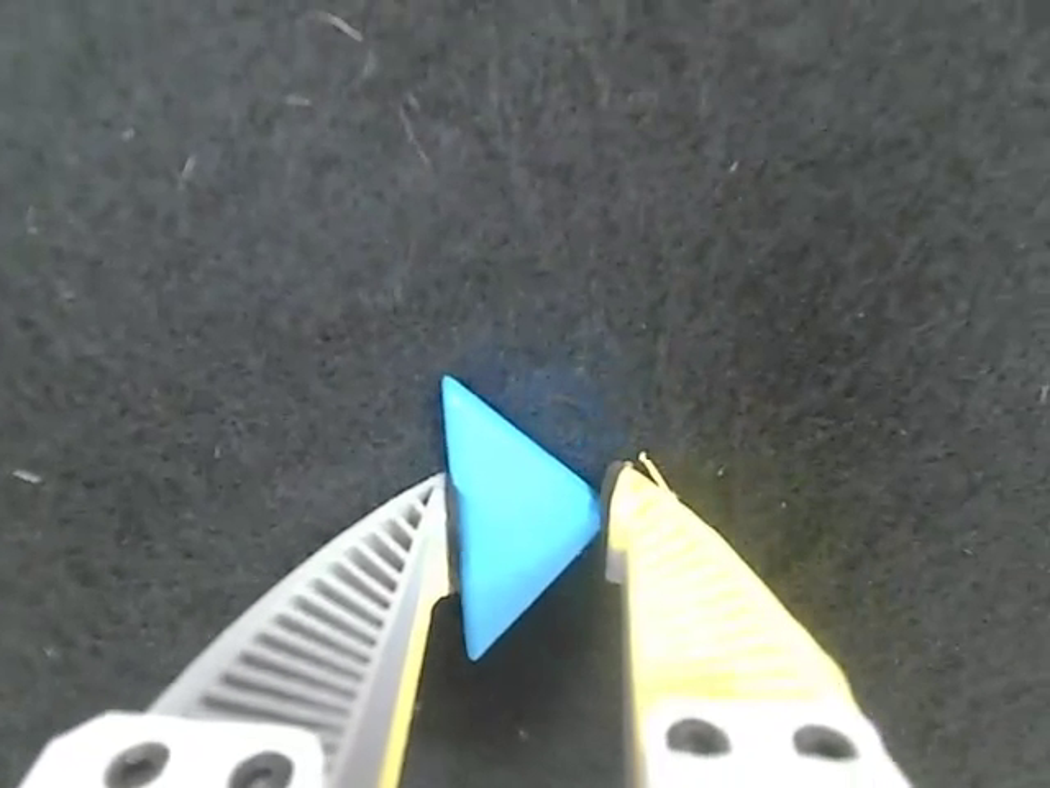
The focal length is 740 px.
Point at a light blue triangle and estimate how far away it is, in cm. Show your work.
Location: (506, 511)
Edges: (449, 519), (600, 505)
Apparent span = √((600 - 449)² + (519 - 505)²) = 152 px
True span ≈ 2.3 cm
Distance from the camera = focal length · true span / apparent span = 740 · 2.3 / 152 = 11.2 cm
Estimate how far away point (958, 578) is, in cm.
13.1
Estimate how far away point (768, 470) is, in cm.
11.9
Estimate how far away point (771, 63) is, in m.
0.10
